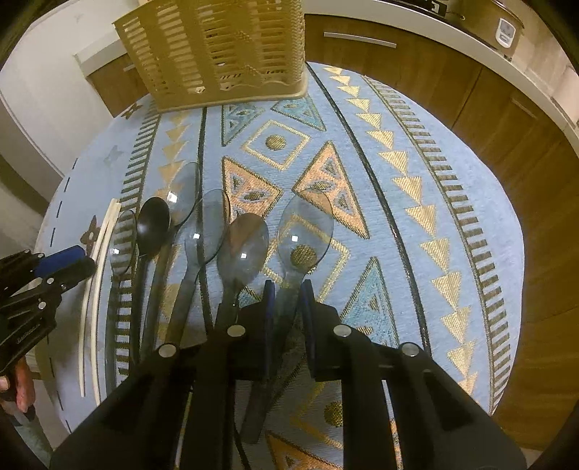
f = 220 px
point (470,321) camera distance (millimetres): 112
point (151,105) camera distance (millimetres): 226
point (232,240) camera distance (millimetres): 145
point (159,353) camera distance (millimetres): 63
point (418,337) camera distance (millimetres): 113
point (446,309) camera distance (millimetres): 118
